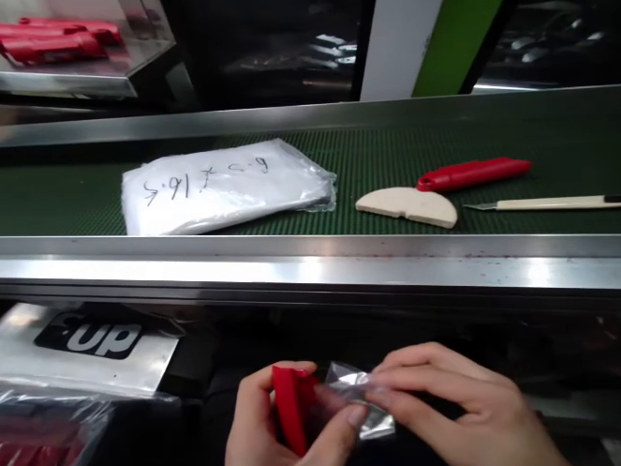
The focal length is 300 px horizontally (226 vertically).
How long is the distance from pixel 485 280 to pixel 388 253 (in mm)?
85

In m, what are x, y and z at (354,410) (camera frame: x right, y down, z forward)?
(0.027, 0.148, 0.170)

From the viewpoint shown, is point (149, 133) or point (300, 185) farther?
point (149, 133)

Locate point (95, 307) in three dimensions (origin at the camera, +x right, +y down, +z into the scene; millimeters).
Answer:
(-386, 180, 539)

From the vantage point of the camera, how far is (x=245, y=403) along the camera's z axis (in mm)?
164

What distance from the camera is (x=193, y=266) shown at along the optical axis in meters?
0.286

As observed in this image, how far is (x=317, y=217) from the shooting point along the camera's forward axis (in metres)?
0.330

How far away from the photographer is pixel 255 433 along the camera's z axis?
150 mm

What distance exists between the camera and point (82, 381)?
0.434 metres

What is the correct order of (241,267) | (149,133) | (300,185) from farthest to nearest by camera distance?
(149,133) → (300,185) → (241,267)

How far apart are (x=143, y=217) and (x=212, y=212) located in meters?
0.078

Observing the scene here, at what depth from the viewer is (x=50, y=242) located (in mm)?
307

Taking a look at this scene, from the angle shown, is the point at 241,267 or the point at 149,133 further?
the point at 149,133

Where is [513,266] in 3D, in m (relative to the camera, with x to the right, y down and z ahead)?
(0.172, 0.037, 0.242)

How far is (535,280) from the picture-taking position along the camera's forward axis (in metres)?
0.227

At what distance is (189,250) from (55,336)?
431 millimetres

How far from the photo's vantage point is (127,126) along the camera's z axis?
1.769ft

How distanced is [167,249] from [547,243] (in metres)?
0.345

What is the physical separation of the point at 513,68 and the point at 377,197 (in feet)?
2.711

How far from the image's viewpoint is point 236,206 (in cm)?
32.6

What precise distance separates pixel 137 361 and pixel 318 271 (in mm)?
424

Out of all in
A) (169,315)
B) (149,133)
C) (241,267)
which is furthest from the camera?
(149,133)
